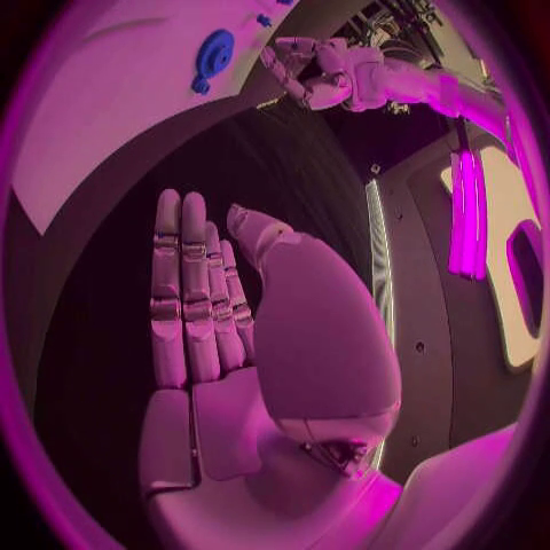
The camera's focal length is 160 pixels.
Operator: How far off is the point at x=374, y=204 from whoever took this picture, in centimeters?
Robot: 215cm
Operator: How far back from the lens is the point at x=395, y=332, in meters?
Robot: 1.24m
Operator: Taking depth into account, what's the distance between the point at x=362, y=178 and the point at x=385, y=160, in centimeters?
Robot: 52cm
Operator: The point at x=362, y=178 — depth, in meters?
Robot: 2.39m
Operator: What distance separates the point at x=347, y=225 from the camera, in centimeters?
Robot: 148cm
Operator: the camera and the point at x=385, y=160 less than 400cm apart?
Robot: yes
